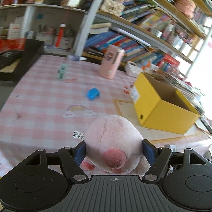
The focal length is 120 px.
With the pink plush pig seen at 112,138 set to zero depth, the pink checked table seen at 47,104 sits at 21.3 centimetres.
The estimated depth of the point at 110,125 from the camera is 12.2 centimetres.
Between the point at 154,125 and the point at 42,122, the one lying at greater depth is the point at 154,125.
